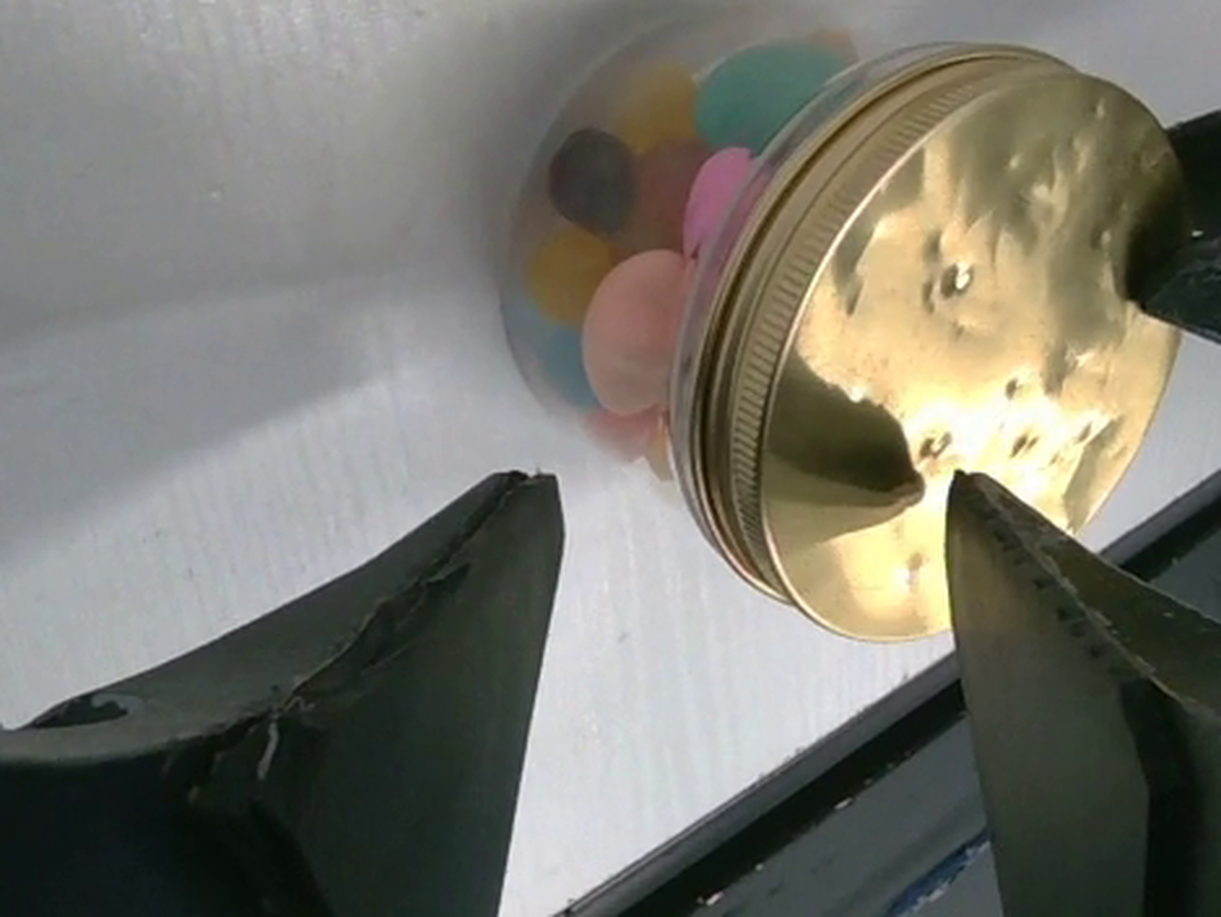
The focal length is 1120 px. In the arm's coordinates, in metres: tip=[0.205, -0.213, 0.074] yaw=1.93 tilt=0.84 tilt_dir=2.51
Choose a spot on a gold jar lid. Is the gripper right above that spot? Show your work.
Gold jar lid: at (931, 346)
Spot straight below the gripper: (761, 499)
Offset right in the picture ≈ 0.014 m
Offset up in the picture ≈ 0.024 m
Picture right, in the arm's axes = (cos(yaw), sin(yaw)) = (cos(1.93), sin(1.93)) = (-0.352, 0.936)
Picture up, in the arm's axes = (-sin(yaw), cos(yaw)) = (-0.936, -0.352)
Move = offset right × picture right + offset up × picture up = 0.014 × (-0.352, 0.936) + 0.024 × (-0.936, -0.352) = (-0.027, 0.005) m
New position = tip + move = (0.205, -0.213) + (-0.027, 0.005) = (0.178, -0.208) m
Length of the move = √((-0.027)² + 0.005²) = 0.027 m
Lined up (within 0.02 m)? 0.027 ≥ 0.02, so no
